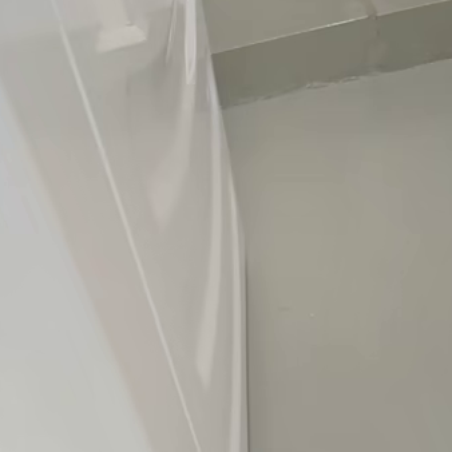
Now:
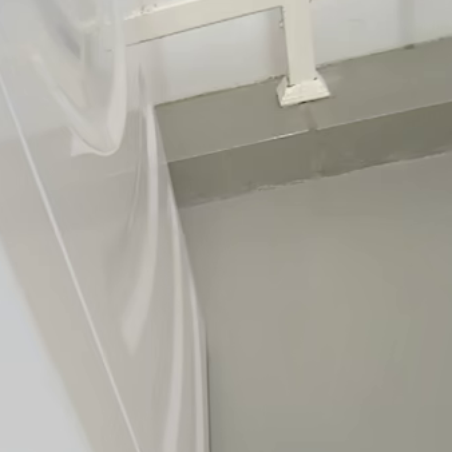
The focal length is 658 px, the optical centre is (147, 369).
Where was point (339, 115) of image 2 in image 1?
[402, 0]
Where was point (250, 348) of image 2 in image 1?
[294, 264]
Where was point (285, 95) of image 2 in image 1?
out of view
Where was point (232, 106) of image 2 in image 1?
out of view
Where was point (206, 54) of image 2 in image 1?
out of view
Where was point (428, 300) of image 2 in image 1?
out of view
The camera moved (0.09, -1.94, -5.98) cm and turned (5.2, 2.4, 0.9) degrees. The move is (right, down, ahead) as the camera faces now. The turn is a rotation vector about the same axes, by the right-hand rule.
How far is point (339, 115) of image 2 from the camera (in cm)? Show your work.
Match in image 1: (402, 0)
Lens distortion: too large to triangulate
Depth by eye ~ 72.5 cm
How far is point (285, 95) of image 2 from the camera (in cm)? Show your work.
Match in image 1: out of view, so can't triangulate
Depth by eye ~ 76.1 cm
